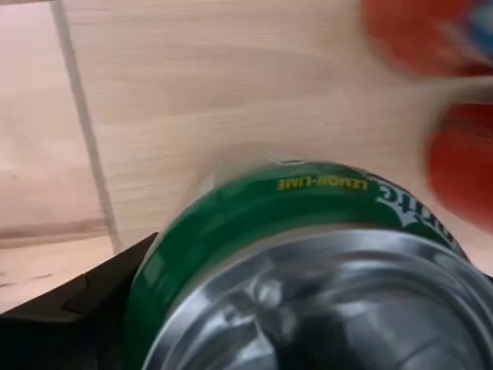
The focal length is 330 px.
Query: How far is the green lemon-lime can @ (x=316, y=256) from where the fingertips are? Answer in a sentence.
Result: The separation between the fingertips and the green lemon-lime can @ (x=316, y=256) measures 0.055 m.
